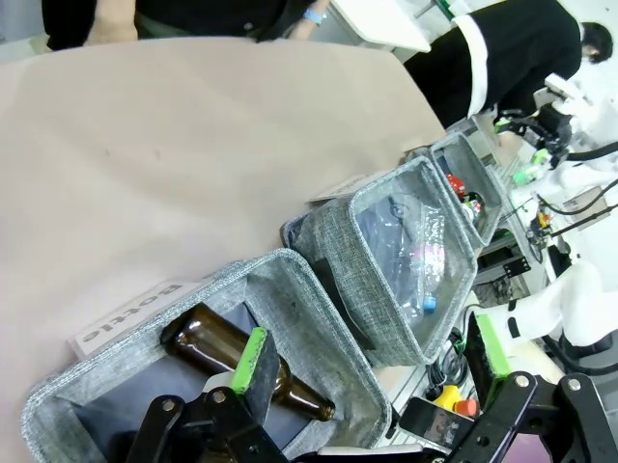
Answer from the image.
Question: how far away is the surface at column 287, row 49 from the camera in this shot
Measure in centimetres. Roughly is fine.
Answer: approximately 60 centimetres

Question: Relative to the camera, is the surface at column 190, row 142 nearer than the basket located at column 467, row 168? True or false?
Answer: true

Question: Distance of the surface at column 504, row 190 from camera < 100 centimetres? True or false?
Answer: false

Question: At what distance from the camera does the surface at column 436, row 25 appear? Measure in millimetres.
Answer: approximately 1646 millimetres

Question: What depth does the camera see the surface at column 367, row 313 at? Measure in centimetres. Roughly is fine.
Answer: approximately 38 centimetres

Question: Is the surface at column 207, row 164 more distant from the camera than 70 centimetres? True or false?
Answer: false

